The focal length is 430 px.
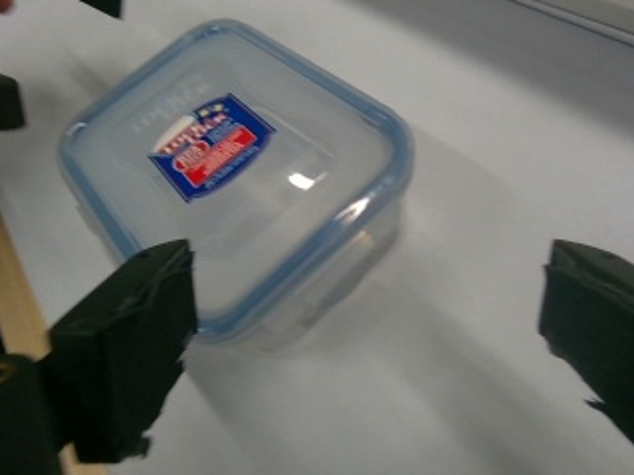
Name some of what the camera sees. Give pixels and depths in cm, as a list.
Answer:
- box (238, 179): 13.6 cm

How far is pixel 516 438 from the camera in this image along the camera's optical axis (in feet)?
0.41

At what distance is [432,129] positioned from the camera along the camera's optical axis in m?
0.19

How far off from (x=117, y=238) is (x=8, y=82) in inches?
2.69

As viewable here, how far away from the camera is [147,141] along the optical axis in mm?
156

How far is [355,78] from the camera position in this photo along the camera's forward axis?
0.22 m

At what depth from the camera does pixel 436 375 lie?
0.462 feet

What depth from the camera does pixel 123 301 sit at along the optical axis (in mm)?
69

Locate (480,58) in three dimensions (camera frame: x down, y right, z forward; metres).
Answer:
(-0.085, 0.077, 0.201)

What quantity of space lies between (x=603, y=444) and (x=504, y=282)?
55 mm

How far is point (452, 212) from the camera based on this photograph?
0.17m

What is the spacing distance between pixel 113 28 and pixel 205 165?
225mm

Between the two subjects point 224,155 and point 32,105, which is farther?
point 32,105

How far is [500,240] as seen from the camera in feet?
0.51

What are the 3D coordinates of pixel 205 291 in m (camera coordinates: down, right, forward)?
(0.015, -0.031, 0.122)

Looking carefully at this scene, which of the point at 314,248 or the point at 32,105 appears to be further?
the point at 32,105

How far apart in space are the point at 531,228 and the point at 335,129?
0.08m
